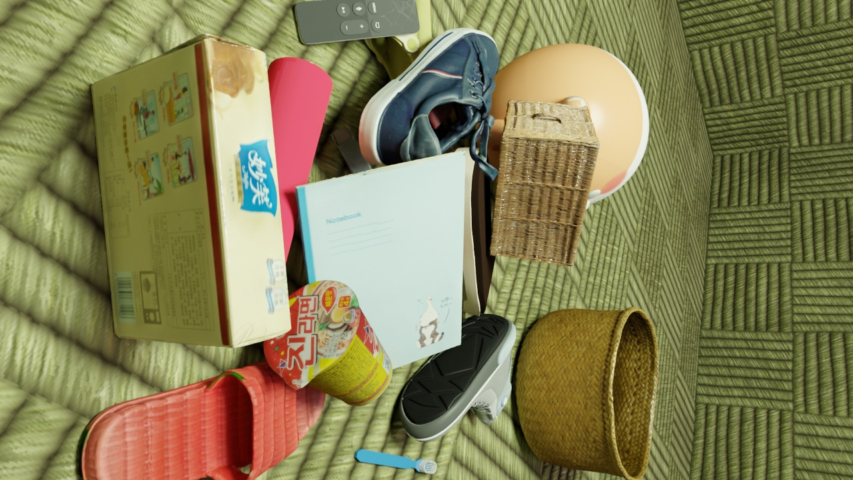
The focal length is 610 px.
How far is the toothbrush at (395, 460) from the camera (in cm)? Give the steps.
Opposite edges: (354, 453), (436, 468)
Real size across the line of sight ≈ 10.7 cm
Size in pixels = √((436 - 354)² + (468 - 453)²) = 83 px
Distance from the camera = focal length · real size / size in pixels = 610 · 10.7 / 83 = 78.6 cm
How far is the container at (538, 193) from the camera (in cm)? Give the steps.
Opposite edges: (555, 103), (535, 261)
Real size across the line of sight ≈ 20.9 cm
Size in pixels = √((555 - 535)² + (261 - 103)²) = 159 px
Distance from the camera = focal length · real size / size in pixels = 610 · 20.9 / 159 = 80.2 cm
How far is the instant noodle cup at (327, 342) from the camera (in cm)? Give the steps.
Opposite edges: (265, 357), (389, 358)
Real size across the line of sight ≈ 12.2 cm
Size in pixels = √((389 - 265)² + (358 - 357)²) = 124 px
Distance from the camera = focal length · real size / size in pixels = 610 · 12.2 / 124 = 60.0 cm
